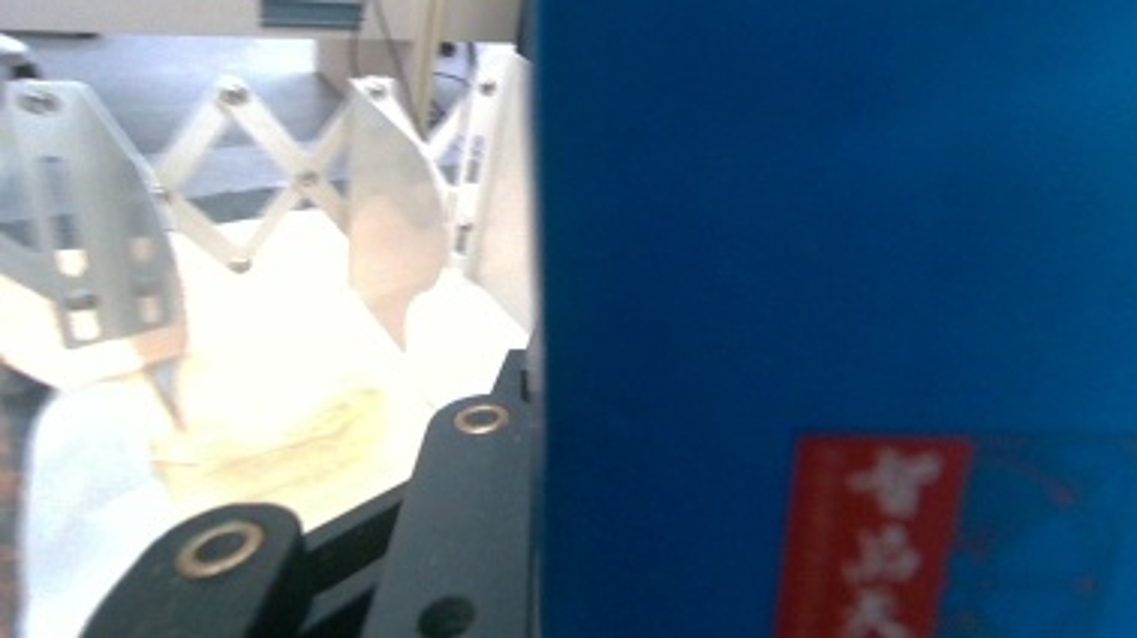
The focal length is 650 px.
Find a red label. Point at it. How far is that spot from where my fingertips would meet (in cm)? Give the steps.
Where the fingertips would meet: pixel (695, 319), depth ≈ 11.4 cm
Red label: pixel (879, 486), depth ≈ 5.6 cm
Ahead = object depth - fingertip depth = 5.6 - 11.4 = -5.8 cm
Right of the fingertips ≈ 1.1 cm
Down from the fingertips ≈ 1.1 cm
Total distance = √(ahead² + right² + down²) = √((-5.8)² + 1.1² + 1.1²) = 6.0 cm
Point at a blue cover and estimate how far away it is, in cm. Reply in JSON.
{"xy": [906, 133], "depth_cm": 4.8}
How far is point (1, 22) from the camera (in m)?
1.105
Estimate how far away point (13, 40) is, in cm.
149.7
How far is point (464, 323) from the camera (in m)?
0.435
